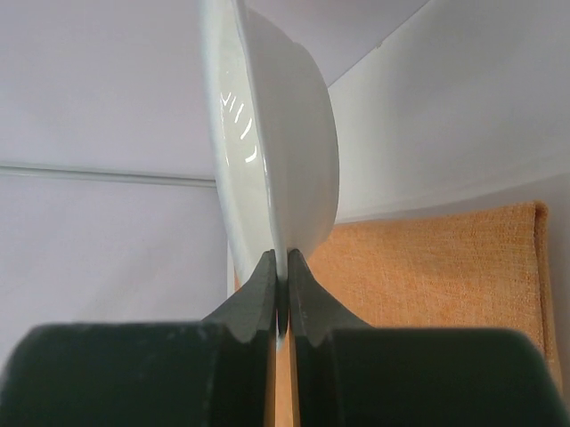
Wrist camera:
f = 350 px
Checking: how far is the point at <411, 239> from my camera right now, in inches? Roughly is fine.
Its depth is about 11 inches.

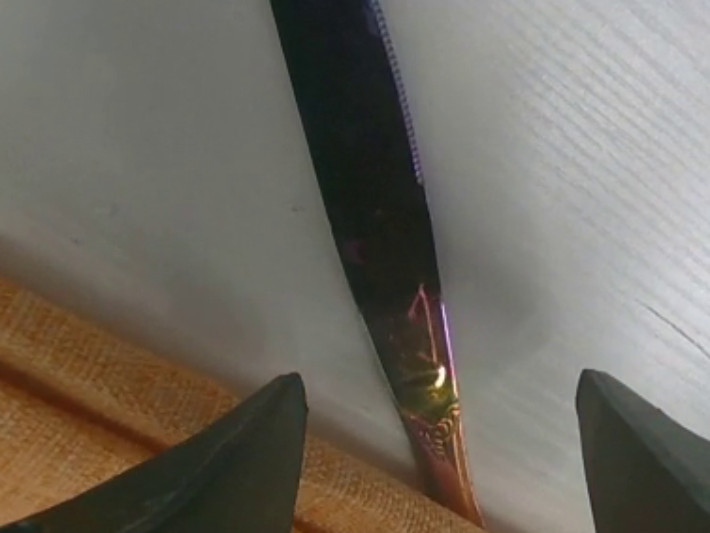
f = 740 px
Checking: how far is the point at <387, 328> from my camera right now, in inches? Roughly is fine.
Its depth is about 6 inches.

